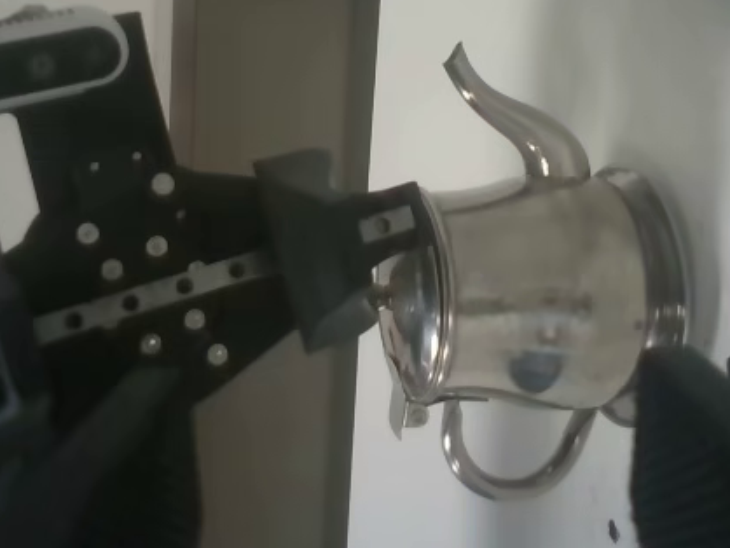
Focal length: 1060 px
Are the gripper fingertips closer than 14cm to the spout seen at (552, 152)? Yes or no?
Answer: No.
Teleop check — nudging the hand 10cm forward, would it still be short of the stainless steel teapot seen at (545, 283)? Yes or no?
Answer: Yes.
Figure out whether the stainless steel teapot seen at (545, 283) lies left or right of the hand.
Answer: Right, that's it.
